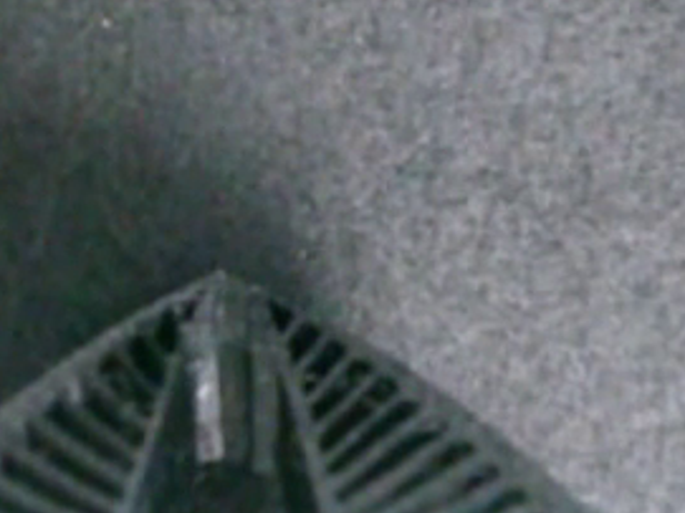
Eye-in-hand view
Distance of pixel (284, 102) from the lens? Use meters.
0.134 m.

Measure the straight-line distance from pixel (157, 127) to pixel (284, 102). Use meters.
0.015 m.

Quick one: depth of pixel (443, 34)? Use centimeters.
13.5 cm.

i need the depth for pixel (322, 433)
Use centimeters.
10.3 cm.

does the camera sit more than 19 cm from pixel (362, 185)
No.

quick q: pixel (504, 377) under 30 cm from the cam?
Yes.

